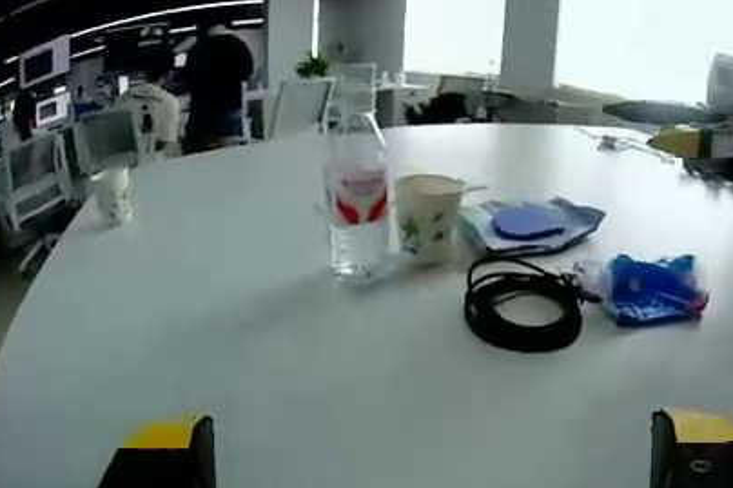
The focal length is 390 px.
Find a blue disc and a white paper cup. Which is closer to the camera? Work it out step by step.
Blue disc: pixel (527, 222), depth ≈ 48.5 cm
White paper cup: pixel (427, 198), depth ≈ 35.9 cm
Compare the depths: 35.9 < 48.5
Closer to the camera: white paper cup
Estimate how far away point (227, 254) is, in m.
0.405
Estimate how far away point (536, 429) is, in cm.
22.1
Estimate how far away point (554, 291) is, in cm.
35.1
